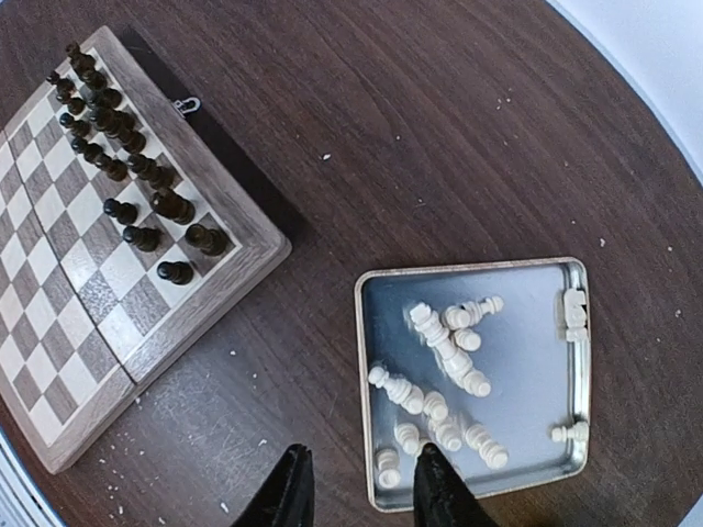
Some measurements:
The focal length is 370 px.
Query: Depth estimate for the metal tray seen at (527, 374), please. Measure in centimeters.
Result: ~24.2 centimeters.
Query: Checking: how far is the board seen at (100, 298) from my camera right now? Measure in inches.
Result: ~8.5 inches.
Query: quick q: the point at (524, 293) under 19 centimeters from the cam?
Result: No.
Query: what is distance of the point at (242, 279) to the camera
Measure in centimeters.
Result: ~22.1 centimeters.
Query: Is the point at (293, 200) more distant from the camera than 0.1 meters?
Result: Yes.
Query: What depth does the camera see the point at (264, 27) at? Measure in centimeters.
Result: ~26.9 centimeters.
